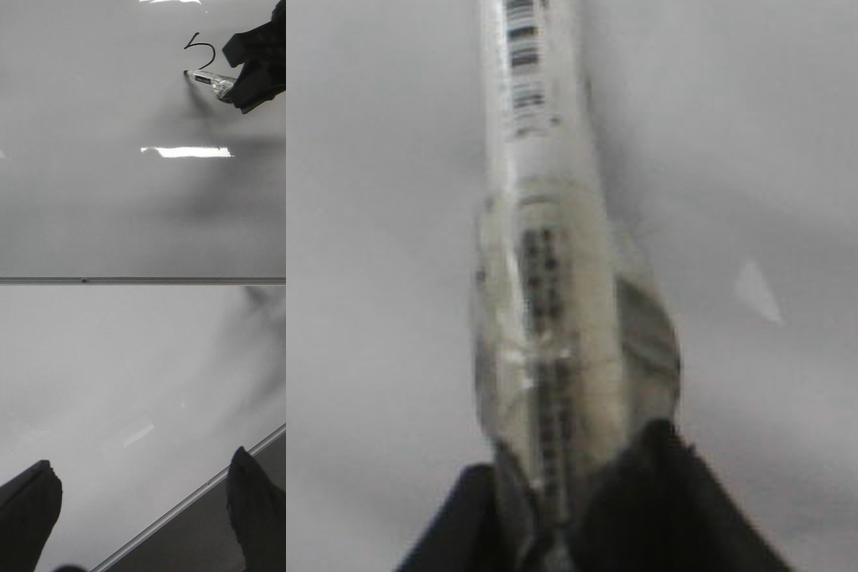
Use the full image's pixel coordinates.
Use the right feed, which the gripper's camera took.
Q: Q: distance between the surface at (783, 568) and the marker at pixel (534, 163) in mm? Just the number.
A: 57
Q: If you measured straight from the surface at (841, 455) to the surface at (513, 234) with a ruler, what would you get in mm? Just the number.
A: 106
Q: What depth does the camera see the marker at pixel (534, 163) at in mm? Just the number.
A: 116
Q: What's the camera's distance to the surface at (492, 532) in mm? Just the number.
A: 97
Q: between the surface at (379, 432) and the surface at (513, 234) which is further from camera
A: surface at (379, 432)
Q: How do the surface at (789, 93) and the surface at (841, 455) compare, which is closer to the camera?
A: surface at (789, 93)
